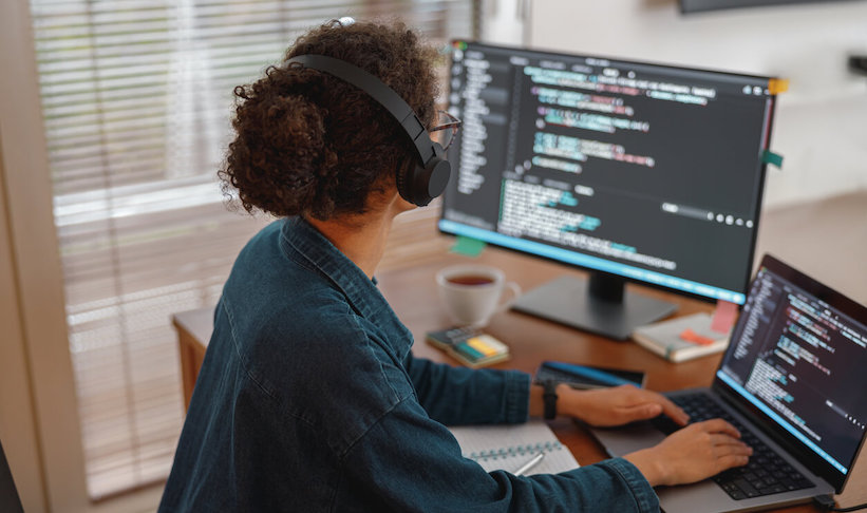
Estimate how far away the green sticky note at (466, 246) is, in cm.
170.6
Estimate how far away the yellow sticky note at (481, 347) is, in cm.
150.4
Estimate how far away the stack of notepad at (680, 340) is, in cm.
152.3
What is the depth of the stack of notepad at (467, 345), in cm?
150.8
